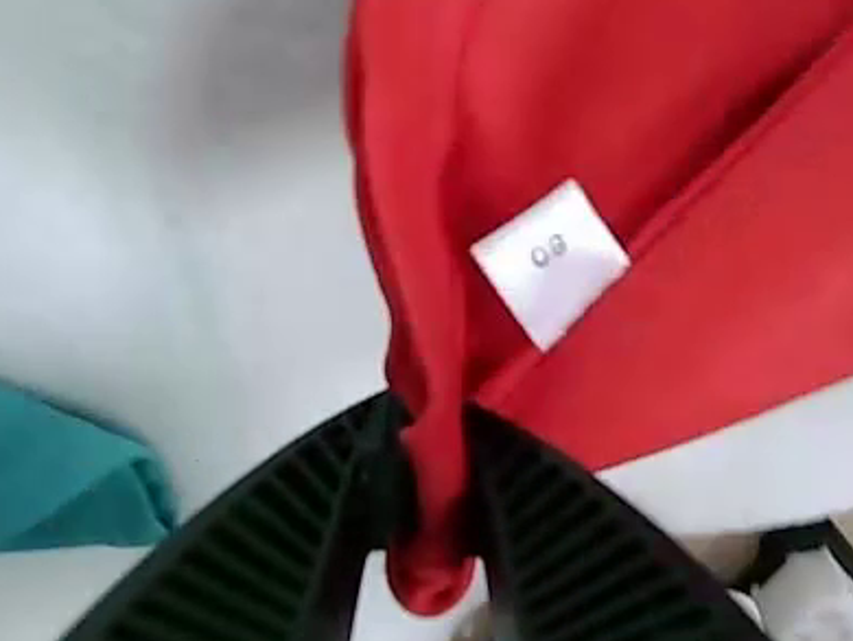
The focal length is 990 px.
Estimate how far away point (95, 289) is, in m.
0.18
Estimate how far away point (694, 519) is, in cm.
24.0
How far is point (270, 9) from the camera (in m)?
0.16
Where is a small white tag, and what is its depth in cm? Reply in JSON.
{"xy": [554, 259], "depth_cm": 16.5}
